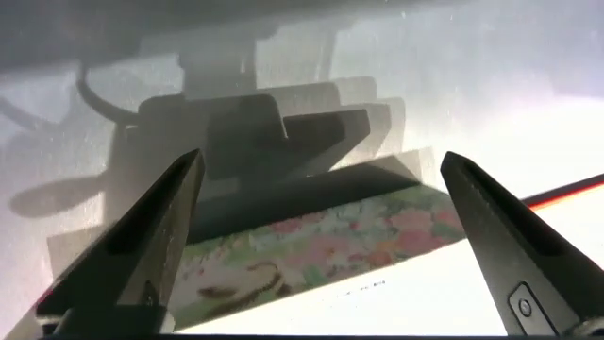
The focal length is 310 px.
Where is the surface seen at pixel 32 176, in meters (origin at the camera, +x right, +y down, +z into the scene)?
(-0.115, 0.000, 0.129)

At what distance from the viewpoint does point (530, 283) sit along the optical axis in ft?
0.255

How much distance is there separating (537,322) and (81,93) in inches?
6.92

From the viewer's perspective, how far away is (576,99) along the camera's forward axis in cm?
19.7

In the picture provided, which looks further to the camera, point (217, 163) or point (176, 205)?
point (217, 163)

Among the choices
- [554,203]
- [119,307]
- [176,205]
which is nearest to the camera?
[119,307]

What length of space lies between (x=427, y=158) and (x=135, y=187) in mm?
155

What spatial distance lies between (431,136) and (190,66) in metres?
0.132

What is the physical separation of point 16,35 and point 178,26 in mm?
60

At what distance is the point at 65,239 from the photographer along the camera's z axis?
0.137m

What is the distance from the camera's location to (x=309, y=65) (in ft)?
0.488

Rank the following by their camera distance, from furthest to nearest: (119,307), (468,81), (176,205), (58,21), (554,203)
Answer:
(554,203) > (468,81) > (58,21) > (176,205) > (119,307)

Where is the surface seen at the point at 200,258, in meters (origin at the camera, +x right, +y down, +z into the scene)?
(-0.049, 0.040, 0.148)

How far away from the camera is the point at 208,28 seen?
0.135 m

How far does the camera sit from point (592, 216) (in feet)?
0.759

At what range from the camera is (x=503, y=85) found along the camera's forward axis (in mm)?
180

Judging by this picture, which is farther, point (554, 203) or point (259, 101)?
point (554, 203)

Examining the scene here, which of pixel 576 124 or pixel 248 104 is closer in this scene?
pixel 248 104

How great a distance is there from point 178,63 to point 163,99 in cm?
1.7

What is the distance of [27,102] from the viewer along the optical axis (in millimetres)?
124

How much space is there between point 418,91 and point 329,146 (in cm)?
5.8

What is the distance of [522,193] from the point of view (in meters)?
0.200

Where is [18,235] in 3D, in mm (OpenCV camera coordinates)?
(-124, 26, 132)
